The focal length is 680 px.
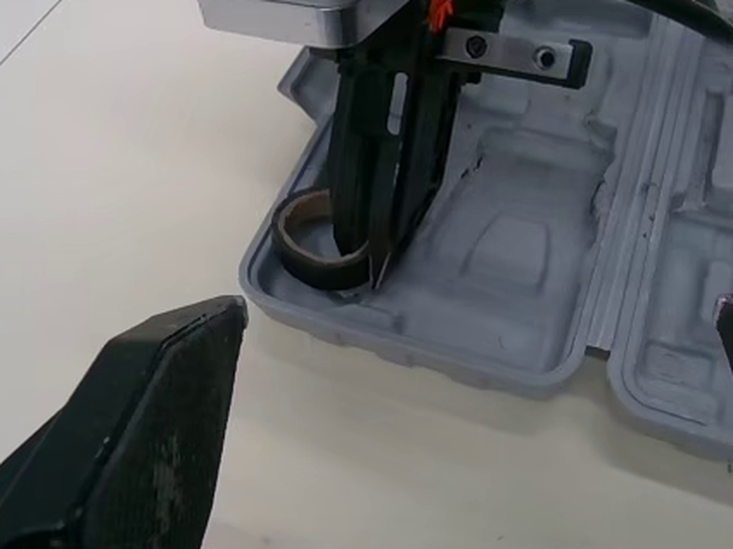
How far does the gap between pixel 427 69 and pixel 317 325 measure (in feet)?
0.296

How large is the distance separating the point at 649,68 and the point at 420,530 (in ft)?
0.702

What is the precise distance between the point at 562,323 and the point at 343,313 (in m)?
0.077

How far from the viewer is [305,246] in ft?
0.830

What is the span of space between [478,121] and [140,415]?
0.782 feet

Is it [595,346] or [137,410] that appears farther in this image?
[595,346]

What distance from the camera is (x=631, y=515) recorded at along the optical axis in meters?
0.212

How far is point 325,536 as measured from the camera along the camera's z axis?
22.4 cm

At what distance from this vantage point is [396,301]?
0.799 ft

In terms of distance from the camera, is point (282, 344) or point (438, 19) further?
point (282, 344)

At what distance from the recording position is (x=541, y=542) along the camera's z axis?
21.3 cm

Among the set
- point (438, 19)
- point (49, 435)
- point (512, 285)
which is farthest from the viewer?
point (512, 285)

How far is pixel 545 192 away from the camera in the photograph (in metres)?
0.267

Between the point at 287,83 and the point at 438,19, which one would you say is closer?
the point at 438,19

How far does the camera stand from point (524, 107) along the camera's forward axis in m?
0.284

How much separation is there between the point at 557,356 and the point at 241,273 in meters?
0.111

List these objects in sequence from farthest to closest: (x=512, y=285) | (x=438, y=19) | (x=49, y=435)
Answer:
(x=512, y=285) > (x=438, y=19) > (x=49, y=435)

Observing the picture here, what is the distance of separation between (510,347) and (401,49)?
10.6 centimetres

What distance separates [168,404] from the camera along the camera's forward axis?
74 mm

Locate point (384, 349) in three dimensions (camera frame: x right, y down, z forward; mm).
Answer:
(7, 25, 230)

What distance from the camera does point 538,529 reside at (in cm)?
21.5

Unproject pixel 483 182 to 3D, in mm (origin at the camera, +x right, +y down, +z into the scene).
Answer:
(47, -37, 269)

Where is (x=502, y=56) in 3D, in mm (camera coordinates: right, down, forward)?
(39, -62, 189)
